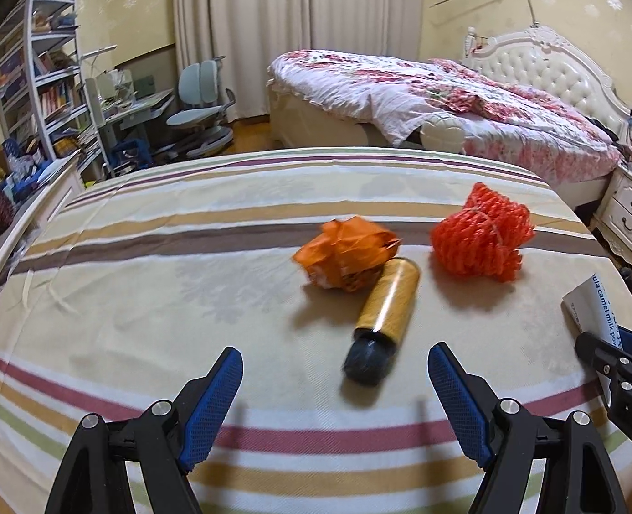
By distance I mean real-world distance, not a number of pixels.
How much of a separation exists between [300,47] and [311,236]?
2755 millimetres

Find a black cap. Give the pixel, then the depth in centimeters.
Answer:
(369, 358), 11.6 centimeters

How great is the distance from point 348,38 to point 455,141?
258.2cm

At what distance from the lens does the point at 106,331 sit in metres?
0.15

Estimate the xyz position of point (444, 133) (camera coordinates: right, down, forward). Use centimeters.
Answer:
(24.0, -24.2, 45.9)

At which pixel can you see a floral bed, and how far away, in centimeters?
[445,94], 56.6 centimeters

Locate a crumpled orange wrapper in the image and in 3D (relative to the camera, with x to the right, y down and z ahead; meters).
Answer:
(347, 258), at (0.016, 0.001, 0.141)

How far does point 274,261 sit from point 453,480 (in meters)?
0.17

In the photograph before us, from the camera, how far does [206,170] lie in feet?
1.04

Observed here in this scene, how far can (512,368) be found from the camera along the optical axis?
4.65 inches

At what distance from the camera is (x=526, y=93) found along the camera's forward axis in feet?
4.06

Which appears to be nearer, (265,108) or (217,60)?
(217,60)

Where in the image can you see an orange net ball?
[481, 240]

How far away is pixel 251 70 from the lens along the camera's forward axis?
2142 millimetres

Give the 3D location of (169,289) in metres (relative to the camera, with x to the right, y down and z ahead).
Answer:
(-0.104, 0.021, 0.177)

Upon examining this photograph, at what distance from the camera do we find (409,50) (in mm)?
2367

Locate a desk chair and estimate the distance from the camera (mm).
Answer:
(201, 103), 1954 mm

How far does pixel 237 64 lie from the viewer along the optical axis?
2.06 meters

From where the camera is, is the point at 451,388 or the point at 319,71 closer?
the point at 451,388

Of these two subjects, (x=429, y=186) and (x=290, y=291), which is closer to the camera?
(x=290, y=291)

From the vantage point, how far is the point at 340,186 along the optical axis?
0.26 meters

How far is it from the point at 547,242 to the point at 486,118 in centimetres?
56.1
